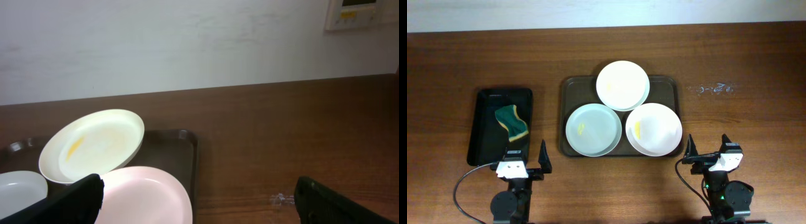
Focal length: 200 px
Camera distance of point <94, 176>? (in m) 0.091 m
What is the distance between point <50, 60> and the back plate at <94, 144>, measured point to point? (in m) 0.353 m
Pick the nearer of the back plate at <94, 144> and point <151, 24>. the back plate at <94, 144>
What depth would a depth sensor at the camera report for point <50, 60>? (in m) 0.580 m
